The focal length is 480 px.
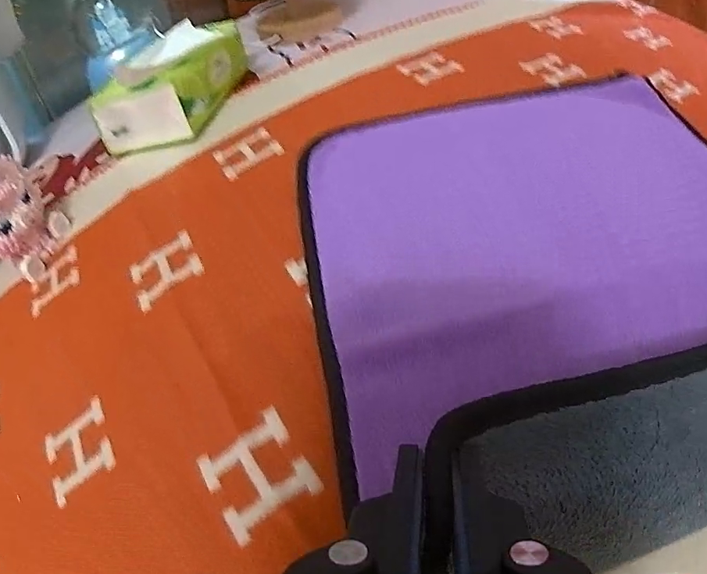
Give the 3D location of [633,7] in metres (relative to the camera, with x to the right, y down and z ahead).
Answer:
(0.341, -0.381, 0.472)

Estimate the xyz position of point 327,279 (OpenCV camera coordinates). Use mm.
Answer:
(-13, -4, 247)

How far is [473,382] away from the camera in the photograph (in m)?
0.20

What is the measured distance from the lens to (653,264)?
8.60 inches

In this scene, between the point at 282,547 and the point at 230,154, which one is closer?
the point at 282,547

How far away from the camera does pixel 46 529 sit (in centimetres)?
19.1

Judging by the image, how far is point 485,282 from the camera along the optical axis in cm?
22.9

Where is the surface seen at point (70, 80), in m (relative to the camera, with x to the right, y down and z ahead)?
(-0.411, -0.301, 0.555)

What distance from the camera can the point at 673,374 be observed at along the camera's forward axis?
0.13m

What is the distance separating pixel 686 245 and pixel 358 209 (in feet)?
0.62

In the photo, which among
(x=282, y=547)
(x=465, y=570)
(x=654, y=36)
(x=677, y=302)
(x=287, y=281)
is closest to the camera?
(x=465, y=570)

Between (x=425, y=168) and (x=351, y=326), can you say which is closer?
(x=351, y=326)

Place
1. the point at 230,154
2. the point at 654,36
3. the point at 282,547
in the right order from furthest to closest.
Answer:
the point at 654,36, the point at 230,154, the point at 282,547

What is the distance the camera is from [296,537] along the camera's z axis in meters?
0.17

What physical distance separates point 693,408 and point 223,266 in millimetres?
246

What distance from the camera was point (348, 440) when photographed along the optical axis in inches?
7.58

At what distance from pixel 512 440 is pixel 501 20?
1.588 ft

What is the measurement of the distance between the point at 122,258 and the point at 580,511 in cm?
30.4

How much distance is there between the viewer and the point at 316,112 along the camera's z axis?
369 millimetres

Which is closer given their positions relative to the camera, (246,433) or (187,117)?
(246,433)

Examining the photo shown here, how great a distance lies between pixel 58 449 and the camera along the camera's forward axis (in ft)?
0.72

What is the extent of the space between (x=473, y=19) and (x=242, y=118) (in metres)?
0.28

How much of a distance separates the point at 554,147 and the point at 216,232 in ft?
0.74
